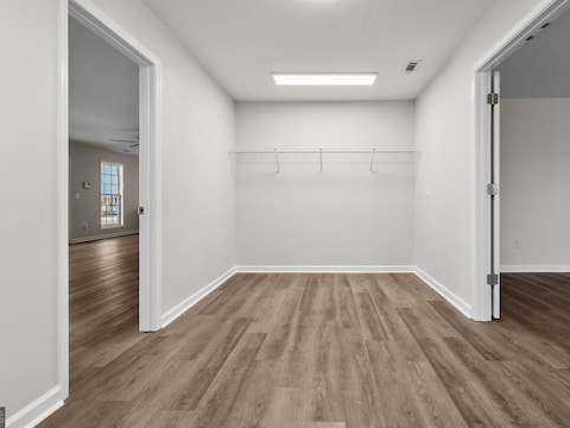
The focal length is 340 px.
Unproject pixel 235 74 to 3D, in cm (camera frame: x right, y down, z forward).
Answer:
(-54, -158, 393)

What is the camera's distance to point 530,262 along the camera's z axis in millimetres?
4525

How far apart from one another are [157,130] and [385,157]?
3.09 metres

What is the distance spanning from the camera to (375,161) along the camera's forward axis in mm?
4708

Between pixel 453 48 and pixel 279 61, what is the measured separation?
1712mm

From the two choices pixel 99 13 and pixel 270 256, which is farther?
pixel 270 256

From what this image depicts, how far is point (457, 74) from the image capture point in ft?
10.0

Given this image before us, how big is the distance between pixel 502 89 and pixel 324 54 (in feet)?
8.86

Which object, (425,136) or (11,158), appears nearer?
(11,158)

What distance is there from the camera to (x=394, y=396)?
165 cm

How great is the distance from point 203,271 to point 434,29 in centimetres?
317

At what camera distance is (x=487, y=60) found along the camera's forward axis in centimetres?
247

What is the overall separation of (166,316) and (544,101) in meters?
5.55

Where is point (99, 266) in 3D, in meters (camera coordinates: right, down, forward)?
(-2.82, 0.81, 5.59)

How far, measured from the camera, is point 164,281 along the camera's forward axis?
2.84 meters

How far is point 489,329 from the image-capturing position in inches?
96.8

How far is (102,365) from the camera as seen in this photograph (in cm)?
218

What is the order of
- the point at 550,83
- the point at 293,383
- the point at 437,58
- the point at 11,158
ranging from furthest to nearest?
the point at 550,83 > the point at 437,58 > the point at 293,383 > the point at 11,158

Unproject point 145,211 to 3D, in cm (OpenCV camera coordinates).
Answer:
(-105, -2, 273)

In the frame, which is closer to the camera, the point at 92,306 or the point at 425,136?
the point at 92,306

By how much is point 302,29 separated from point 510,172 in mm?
3683

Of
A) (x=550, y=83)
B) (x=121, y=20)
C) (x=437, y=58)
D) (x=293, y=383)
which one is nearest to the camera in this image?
(x=293, y=383)

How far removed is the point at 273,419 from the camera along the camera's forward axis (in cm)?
154
